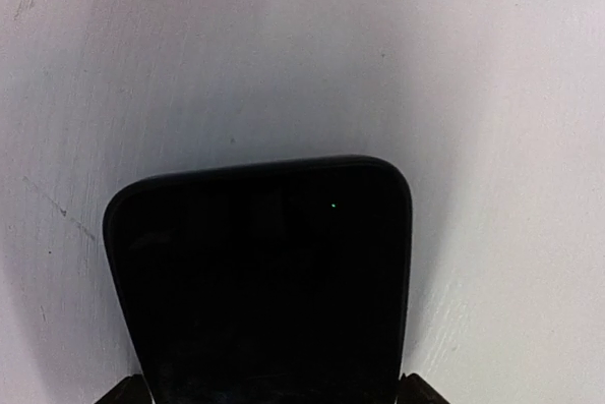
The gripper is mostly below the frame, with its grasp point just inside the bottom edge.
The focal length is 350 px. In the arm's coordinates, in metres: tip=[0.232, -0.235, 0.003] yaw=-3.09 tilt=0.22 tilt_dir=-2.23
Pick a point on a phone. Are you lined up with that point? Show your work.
Phone: pixel (261, 286)
Going straight down, the gripper lands at: (269, 399)
Gap right in the image ≈ -0.003 m
Gap up in the image ≈ 0.040 m
Image right, in the arm's axes = (cos(yaw), sin(yaw)) = (cos(-3.09), sin(-3.09)) = (-0.999, -0.052)
Image up, in the arm's axes = (-sin(yaw), cos(yaw)) = (0.052, -0.999)
Move = gap right · image right + gap up · image up = -0.003 · (-0.999, -0.052) + 0.040 · (0.052, -0.999) = (0.005, -0.040) m
New position = tip + move = (0.232, -0.235) + (0.005, -0.040) = (0.237, -0.275) m
Length of the move = √(0.005² + (-0.040)²) = 0.040 m
Lined up (within 0.02 m)? 0.040 ≥ 0.02, so no
